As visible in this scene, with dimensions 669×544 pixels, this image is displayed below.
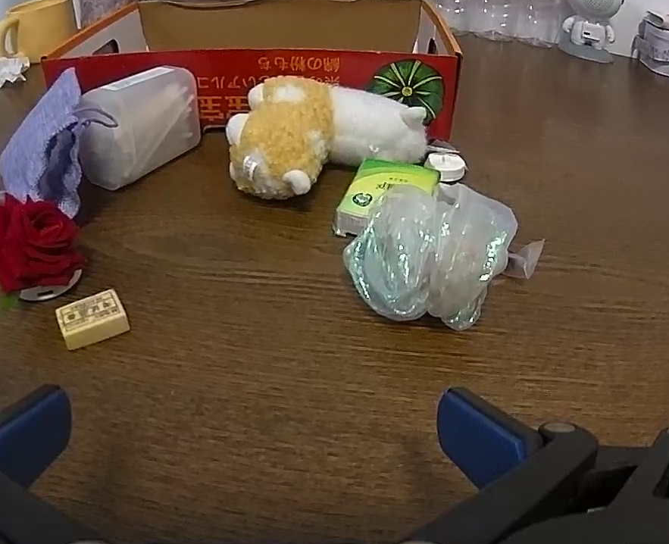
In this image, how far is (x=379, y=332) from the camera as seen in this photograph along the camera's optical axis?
0.26 metres

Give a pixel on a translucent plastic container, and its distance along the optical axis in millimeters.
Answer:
[141, 131], 343 millimeters

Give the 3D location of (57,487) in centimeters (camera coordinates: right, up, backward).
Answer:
(-10.2, -8.3, -18.3)

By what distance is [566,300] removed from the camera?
0.28 m

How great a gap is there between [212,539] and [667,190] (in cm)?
39.9

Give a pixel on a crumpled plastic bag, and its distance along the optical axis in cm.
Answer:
(429, 260), 23.0 cm

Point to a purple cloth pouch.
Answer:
[42, 151]

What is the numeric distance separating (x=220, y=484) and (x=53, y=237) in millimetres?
148

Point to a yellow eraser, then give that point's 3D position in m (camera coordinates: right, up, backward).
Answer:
(92, 317), at (-0.110, -0.022, -0.240)

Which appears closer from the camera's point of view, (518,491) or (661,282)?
(518,491)

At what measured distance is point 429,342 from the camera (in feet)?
0.83

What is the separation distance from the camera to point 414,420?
22.0 cm

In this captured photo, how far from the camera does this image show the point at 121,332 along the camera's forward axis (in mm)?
247

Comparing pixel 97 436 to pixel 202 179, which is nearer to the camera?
pixel 97 436

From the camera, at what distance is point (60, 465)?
0.625ft

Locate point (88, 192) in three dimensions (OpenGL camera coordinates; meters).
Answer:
(-0.165, 0.053, -0.351)

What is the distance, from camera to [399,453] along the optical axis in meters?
0.21

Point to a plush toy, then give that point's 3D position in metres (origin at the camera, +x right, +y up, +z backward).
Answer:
(300,135), at (-0.019, 0.079, -0.320)

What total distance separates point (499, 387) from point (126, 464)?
156mm

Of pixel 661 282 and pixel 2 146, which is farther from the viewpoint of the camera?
pixel 2 146

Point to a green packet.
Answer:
[387, 185]

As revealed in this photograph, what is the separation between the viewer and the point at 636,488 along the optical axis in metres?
0.07

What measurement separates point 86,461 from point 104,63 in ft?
1.01
